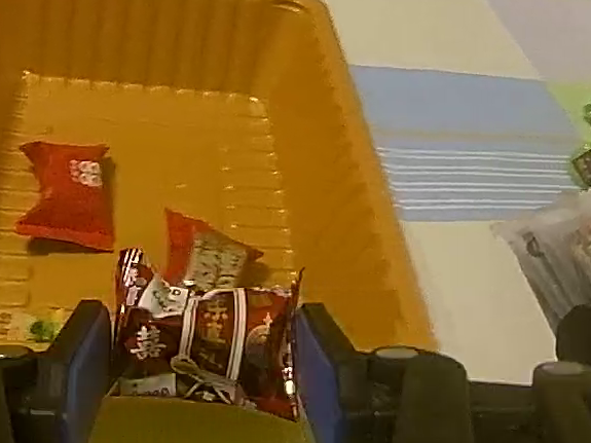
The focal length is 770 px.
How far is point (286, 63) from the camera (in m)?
0.46
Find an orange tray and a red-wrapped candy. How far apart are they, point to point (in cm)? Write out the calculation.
Orange tray: at (222, 101), depth: about 47.3 cm
Red-wrapped candy: at (73, 212), depth: about 36.1 cm
Offset across the image: about 9.3 cm
Depth offset = 47.3 - 36.1 = 11.2 cm
Straight-line distance = sqrt(offset across the image^2 + depth offset^2) = sqrt(9.3^2 + 11.2^2) = 14.6 cm
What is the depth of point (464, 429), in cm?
7.9
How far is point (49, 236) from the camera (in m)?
0.35
